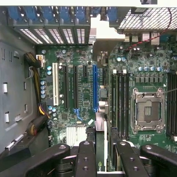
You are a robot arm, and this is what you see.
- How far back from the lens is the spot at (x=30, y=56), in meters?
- Estimated at 0.235 meters.
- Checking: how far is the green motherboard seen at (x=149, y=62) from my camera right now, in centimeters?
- It's roughly 30.9 centimeters from the lens.
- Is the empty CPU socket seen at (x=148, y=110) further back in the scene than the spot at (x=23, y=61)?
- Yes
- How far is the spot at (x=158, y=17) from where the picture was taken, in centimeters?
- That's 21.9 centimeters.
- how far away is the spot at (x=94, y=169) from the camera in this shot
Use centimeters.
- Somewhere near 7.7 centimeters.
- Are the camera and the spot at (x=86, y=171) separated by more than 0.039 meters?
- Yes
